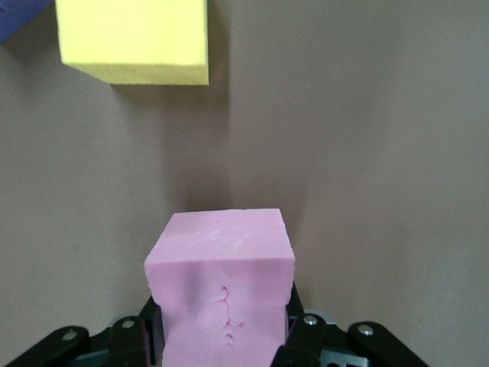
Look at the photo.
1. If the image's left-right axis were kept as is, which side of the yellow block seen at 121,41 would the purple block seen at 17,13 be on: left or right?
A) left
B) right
A
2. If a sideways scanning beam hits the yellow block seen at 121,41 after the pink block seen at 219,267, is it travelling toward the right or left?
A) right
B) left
B
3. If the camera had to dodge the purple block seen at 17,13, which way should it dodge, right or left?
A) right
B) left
A
